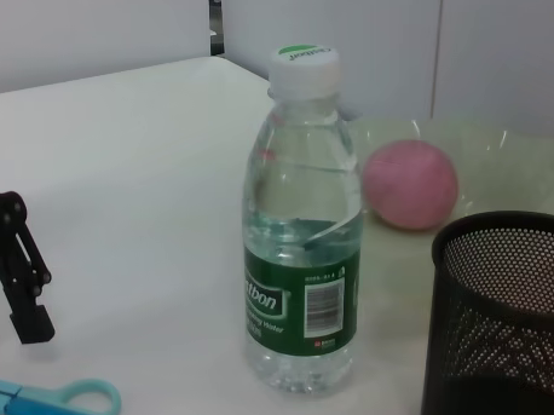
Which way could the bottle at [303, 185] slide in the image and risk hitting the scissors, left or right?
=> Left.
To widen the gap between the bottle at [303, 185] and the scissors by nudging only the scissors, which side of the scissors do you touch, left or right, in the camera's view?
=> Right.
If the photo is rotated 90 degrees clockwise, which ends up farther right: the scissors or the bottle at [303, 185]?
=> The bottle.
